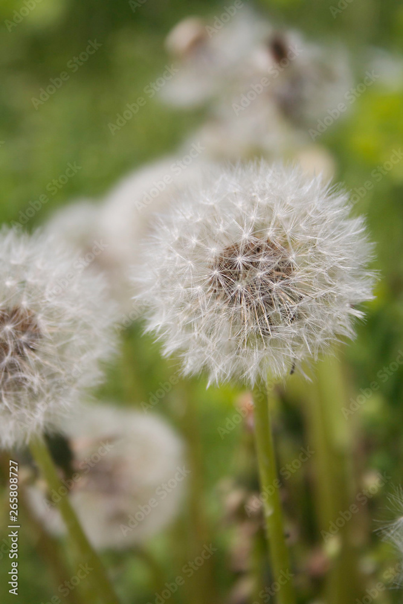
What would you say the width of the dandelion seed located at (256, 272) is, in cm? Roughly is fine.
4 cm.
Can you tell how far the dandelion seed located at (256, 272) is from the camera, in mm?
152 mm.
